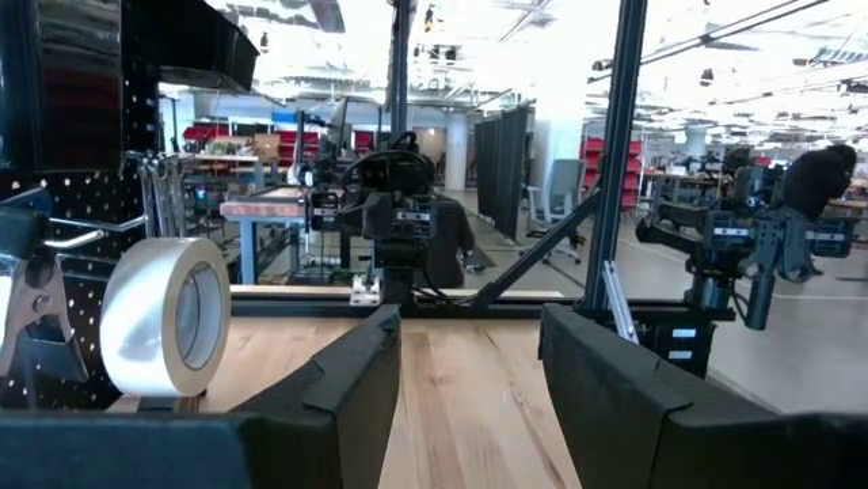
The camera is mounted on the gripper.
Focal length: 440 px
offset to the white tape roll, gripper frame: 18.3 cm left; 8.6 cm down; 14.5 cm forward.
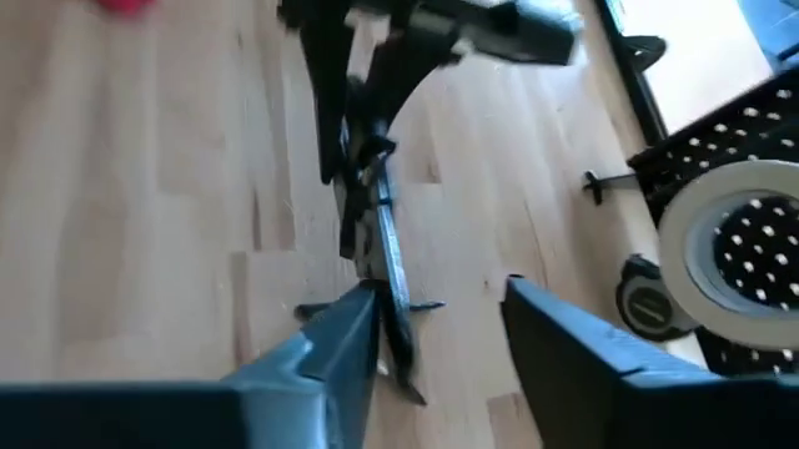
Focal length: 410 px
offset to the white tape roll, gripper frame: 20.7 cm right; 9.1 cm down; 12.0 cm forward.
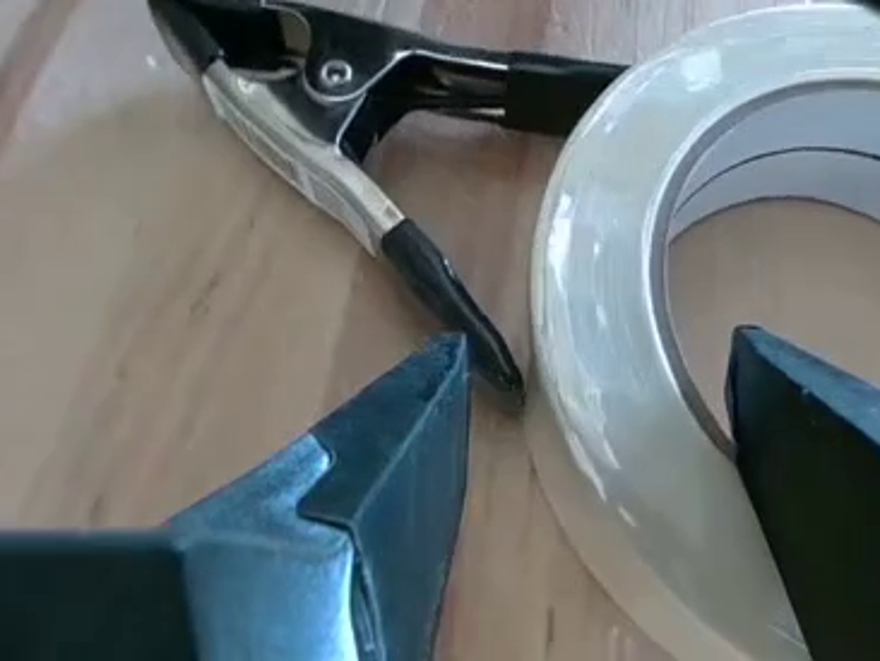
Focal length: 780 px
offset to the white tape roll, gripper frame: 3.1 cm right; 3.2 cm up; 2.3 cm forward.
